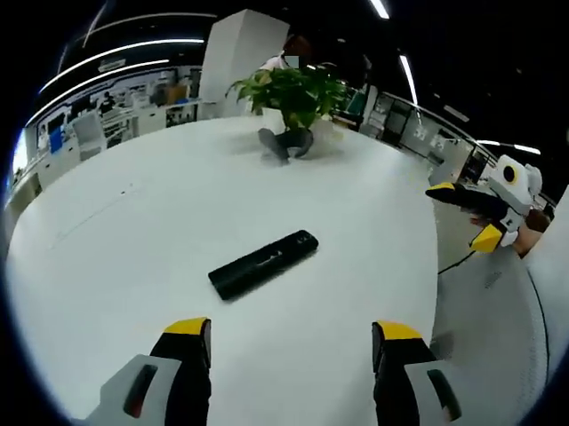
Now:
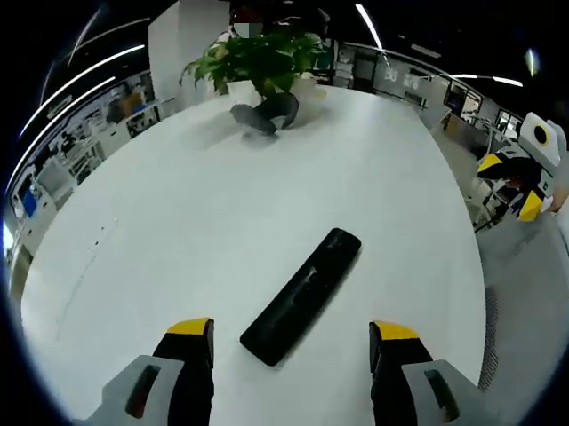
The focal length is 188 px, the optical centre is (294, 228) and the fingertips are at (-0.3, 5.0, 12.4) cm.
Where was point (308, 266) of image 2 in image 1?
[273, 246]
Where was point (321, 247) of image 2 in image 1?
[288, 238]
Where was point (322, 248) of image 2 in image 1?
[288, 239]
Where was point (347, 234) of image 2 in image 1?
[310, 235]
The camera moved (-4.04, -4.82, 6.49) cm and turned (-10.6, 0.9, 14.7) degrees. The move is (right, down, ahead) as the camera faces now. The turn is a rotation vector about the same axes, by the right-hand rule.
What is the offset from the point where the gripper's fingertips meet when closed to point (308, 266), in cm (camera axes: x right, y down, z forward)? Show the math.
Match in image 1: (273, 246)
Lens distortion: small
With the camera's turn undone = (273, 246) rotated by (10.6, -0.9, -14.7) degrees = (271, 217)
Disparity in y = 217 - 266 = -49 px
Pixels from centre = 217 - 228 = -11 px
Depth = (focal length · move down - pixels from centre · move ahead) / disparity = (188 · (-4.82) - (-11) · 6.49) / (-49) = (-906.16 - (-71.39)) / (-49) = -834.77 / (-49) = 17.0 cm
Right of the camera = (x - centre x) · depth / focal length = (308 - 294) · 17.0 / 188 = 1.3 cm
Down from the camera = (y - centre y) · depth / focal length = (266 - 228) · 17.0 / 188 = 3.4 cm
From the fingertips = (right, down, depth) - fingertips = (1.3, 3.4, 17.0) - (-0.3, 5.0, 12.4) = (1.6, -1.6, 4.6) cm
Between the fingers? no
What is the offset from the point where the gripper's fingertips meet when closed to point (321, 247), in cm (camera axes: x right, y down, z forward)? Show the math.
Match in image 1: (288, 238)
Lens distortion: small
With the camera's turn undone = (288, 238) rotated by (10.6, -0.9, -14.7) degrees = (283, 205)
Disparity in y = 205 - 247 = -42 px
Pixels from centre = 205 - 228 = -23 px
Depth = (focal length · move down - pixels from centre · move ahead) / disparity = (188 · (-4.82) - (-23) · 6.49) / (-42) = (-906.16 - (-149.27)) / (-42) = -756.89 / (-42) = 18.0 cm
Right of the camera = (x - centre x) · depth / focal length = (321 - 294) · 18.0 / 188 = 2.6 cm
Down from the camera = (y - centre y) · depth / focal length = (247 - 228) · 18.0 / 188 = 1.8 cm
From the fingertips = (right, down, depth) - fingertips = (2.6, 1.8, 18.0) - (-0.3, 5.0, 12.4) = (2.9, -3.2, 5.6) cm
Between the fingers? no
